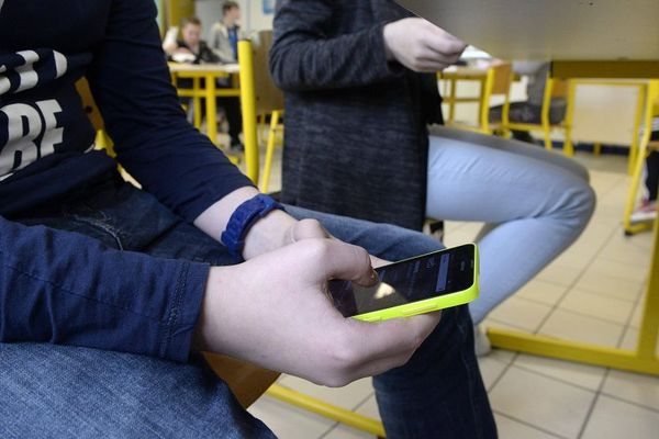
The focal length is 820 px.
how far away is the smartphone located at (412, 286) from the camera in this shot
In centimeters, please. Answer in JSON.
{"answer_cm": 62.9}

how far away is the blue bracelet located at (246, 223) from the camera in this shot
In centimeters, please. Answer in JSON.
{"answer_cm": 74.9}

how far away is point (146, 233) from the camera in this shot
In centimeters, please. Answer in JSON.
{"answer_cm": 74.5}

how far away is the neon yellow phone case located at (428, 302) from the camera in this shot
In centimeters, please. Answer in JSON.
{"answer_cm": 59.8}

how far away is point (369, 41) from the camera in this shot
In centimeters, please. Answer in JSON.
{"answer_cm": 97.5}

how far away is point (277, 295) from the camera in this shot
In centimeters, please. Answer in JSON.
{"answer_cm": 58.3}

